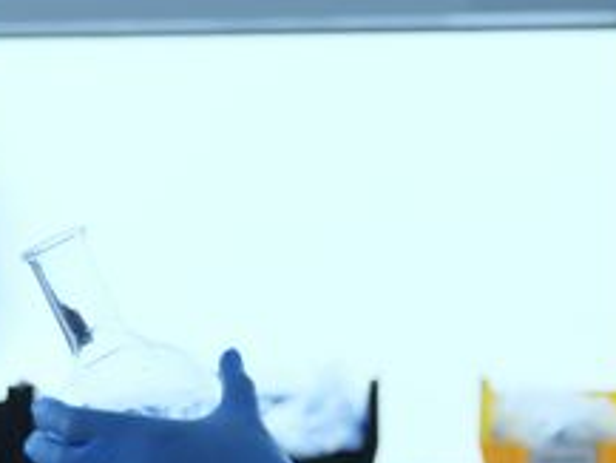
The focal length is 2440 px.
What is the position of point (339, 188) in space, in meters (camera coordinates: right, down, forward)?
(0.04, -0.06, 3.22)

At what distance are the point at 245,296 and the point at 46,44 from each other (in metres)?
0.43

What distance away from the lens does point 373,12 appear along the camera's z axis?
3.19m

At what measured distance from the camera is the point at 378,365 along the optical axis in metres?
3.19

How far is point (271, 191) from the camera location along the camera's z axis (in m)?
3.22

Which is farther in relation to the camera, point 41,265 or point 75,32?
point 75,32

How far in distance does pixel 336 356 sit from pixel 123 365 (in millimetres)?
1679

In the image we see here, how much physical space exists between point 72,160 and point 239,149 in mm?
222

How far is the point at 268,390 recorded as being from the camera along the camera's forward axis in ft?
10.1

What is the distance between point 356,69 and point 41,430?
5.91ft

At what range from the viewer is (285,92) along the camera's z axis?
324cm

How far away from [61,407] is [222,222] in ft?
5.82

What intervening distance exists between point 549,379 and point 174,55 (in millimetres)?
655

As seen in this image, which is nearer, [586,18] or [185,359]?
[185,359]

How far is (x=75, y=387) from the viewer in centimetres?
150

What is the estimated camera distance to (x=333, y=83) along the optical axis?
127 inches

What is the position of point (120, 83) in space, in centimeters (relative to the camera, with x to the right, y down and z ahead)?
(-25, -20, 325)

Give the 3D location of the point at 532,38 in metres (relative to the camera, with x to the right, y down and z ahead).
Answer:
(0.30, -0.26, 3.25)

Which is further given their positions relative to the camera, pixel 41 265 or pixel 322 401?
pixel 322 401

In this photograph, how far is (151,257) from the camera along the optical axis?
3.21 meters

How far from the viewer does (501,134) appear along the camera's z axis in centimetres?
323
